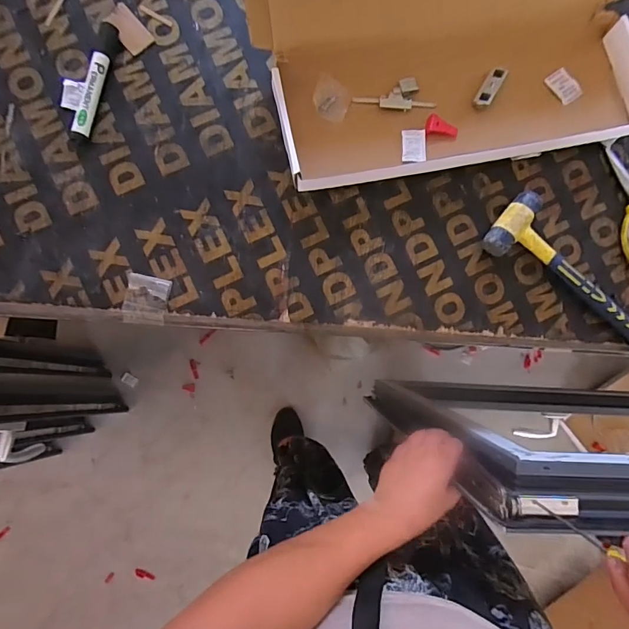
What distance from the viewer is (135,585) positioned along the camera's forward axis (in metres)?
1.18

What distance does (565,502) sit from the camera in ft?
1.33

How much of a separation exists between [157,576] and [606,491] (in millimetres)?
1198

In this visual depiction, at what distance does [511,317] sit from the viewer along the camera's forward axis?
1.590 feet

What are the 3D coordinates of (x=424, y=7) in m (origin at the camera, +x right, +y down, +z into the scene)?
(0.126, -0.350, 0.479)

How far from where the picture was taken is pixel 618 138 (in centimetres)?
51.0

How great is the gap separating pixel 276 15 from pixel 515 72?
0.921ft

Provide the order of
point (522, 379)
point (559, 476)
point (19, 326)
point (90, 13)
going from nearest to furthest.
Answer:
1. point (559, 476)
2. point (90, 13)
3. point (19, 326)
4. point (522, 379)

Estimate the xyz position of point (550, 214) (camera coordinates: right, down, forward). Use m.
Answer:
(0.281, -0.119, 0.499)

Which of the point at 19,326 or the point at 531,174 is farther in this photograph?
the point at 19,326

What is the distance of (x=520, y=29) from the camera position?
48.7 cm

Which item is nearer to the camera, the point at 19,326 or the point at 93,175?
the point at 93,175

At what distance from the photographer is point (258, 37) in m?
0.44

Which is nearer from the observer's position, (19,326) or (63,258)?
(63,258)

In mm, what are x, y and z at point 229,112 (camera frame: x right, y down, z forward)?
(-95, -227, 473)

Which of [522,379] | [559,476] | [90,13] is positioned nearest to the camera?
[559,476]

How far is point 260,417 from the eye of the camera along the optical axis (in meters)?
1.25

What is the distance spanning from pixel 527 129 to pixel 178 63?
1.340 feet

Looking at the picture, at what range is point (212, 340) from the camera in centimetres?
125.4

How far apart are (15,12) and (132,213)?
0.821 feet

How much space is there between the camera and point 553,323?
0.49 metres

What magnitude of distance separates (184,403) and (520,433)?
92.7 centimetres

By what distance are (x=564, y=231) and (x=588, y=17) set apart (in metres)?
0.26
